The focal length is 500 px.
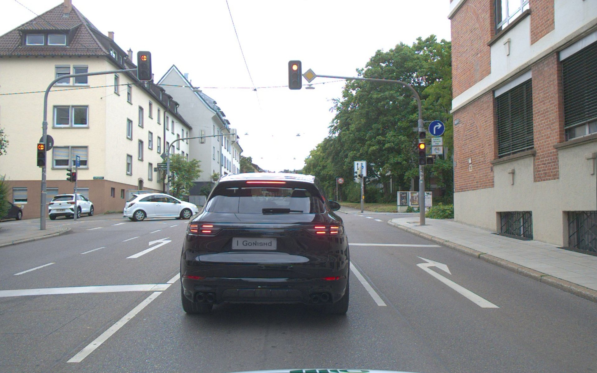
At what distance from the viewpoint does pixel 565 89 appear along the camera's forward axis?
12.3m

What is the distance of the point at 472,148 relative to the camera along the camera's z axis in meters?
18.1

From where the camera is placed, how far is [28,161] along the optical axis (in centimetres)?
3671

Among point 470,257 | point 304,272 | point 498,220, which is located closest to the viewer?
point 304,272

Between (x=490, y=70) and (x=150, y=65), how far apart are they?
12197 millimetres

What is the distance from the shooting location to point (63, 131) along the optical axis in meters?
36.9

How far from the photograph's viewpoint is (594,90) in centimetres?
1114

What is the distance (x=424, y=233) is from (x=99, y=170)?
27911 millimetres

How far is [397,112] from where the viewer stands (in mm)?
48167

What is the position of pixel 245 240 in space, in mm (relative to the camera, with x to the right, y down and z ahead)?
(-606, 572, 5258)

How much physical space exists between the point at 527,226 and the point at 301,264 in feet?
37.0

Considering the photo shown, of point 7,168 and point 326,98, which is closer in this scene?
point 7,168

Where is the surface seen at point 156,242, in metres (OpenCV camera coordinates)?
(-4.21, 1.62, 14.41)

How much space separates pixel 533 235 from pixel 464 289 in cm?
733

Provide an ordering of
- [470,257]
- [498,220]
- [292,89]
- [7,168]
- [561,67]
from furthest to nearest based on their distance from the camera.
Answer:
[7,168], [292,89], [498,220], [561,67], [470,257]

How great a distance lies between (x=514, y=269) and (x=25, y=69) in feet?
125

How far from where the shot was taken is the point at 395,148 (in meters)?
40.9

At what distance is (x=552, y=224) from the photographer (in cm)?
1262

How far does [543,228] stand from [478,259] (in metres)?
3.12

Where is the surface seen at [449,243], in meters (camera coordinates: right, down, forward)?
(4.00, 1.56, 13.71)

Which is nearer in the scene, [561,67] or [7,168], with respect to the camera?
[561,67]

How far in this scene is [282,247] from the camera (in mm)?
5336

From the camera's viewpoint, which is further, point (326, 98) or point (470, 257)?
point (326, 98)
